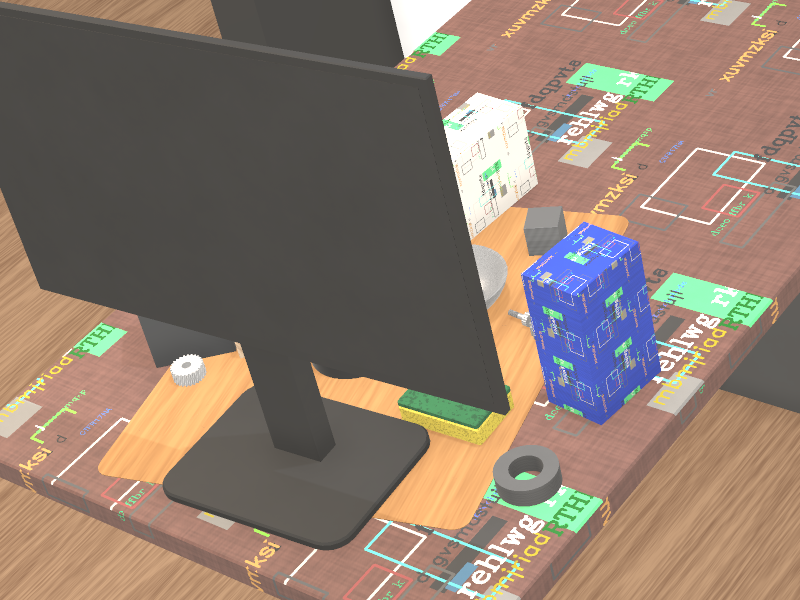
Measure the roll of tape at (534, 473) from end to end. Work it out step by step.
Physical span ≈ 5.9 cm
Endpoints: (495, 483), (559, 467)
Span in pixels = √((559 − 495)² + (483 − 467)²) = 66 px
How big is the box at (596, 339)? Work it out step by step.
Physical span ≈ 17.5 cm
Endpoints: (573, 230), (613, 414)
Span in pixels = √((613 − 573)² + (414 − 230)²) = 188 px
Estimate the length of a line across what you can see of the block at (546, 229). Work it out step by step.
Physical span ≈ 4.4 cm
Endpoints: (524, 232), (566, 228)
Span in pixels = √((566 − 524)² + (232 − 228)²) = 42 px
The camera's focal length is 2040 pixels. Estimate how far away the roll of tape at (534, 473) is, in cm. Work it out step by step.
Distance = focal length × physical span ÷ span in pixels = 2040 × 5.9 ÷ 66 = 182.4 cm
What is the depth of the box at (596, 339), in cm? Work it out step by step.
Distance = focal length × physical span ÷ span in pixels = 2040 × 17.5 ÷ 188 = 189.9 cm
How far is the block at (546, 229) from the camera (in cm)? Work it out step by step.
Distance = focal length × physical span ÷ span in pixels = 2040 × 4.4 ÷ 42 = 213.7 cm
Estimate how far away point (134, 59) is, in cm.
166.9
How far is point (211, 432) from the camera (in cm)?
197.3
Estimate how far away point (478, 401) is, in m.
1.70
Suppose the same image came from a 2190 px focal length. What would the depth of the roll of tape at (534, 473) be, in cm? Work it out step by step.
Distance = focal length × physical span ÷ span in pixels = 2190 × 5.9 ÷ 66 = 195.8 cm
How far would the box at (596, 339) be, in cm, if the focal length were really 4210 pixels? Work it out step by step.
Distance = focal length × physical span ÷ span in pixels = 4210 × 17.5 ÷ 188 = 391.9 cm
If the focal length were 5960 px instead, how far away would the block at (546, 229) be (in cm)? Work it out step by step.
Distance = focal length × physical span ÷ span in pixels = 5960 × 4.4 ÷ 42 = 624.4 cm
